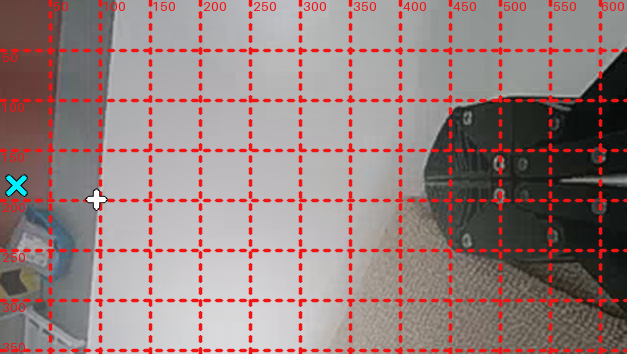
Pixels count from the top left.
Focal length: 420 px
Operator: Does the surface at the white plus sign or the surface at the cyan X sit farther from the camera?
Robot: surface at the cyan X
